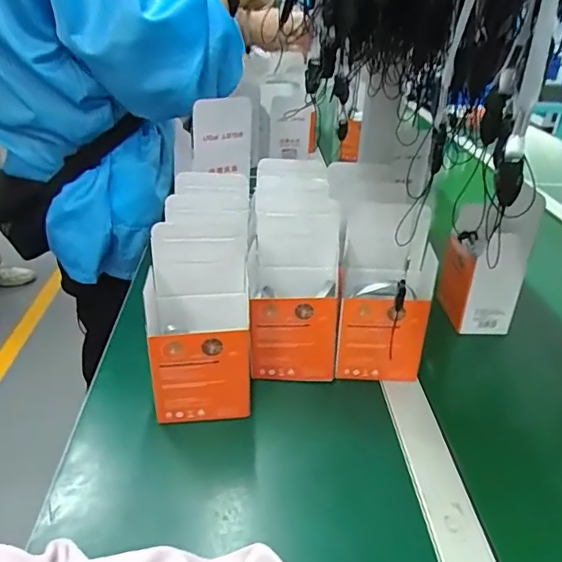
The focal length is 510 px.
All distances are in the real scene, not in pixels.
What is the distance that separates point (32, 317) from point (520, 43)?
7.100 ft

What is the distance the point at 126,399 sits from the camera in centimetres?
50.4

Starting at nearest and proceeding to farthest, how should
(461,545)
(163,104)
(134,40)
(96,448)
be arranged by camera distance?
1. (461,545)
2. (96,448)
3. (134,40)
4. (163,104)

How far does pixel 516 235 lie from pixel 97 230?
21.95 inches

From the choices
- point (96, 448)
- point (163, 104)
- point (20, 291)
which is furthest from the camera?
point (20, 291)

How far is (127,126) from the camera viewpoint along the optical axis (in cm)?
74.2

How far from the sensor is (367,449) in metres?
0.52

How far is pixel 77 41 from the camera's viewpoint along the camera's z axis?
59.2 cm

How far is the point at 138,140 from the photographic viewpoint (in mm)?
764

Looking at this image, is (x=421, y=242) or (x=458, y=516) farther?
(x=421, y=242)

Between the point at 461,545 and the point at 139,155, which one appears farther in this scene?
the point at 139,155

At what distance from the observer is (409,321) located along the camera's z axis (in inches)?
20.01

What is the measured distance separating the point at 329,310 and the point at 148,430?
0.21 metres

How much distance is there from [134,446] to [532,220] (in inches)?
18.37

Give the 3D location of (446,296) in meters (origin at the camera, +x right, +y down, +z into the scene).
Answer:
(0.208, 0.020, 0.648)

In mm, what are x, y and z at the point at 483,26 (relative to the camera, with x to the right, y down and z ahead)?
(102, -128, 258)

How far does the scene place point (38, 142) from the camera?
0.73 m

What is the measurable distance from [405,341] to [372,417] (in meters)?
0.09

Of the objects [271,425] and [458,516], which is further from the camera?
[271,425]

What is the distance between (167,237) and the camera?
0.45 meters

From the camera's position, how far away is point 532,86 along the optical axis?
0.727 ft

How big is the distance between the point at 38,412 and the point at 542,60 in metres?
2.17

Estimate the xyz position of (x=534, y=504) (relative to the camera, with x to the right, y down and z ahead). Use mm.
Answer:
(407, 358, 823)
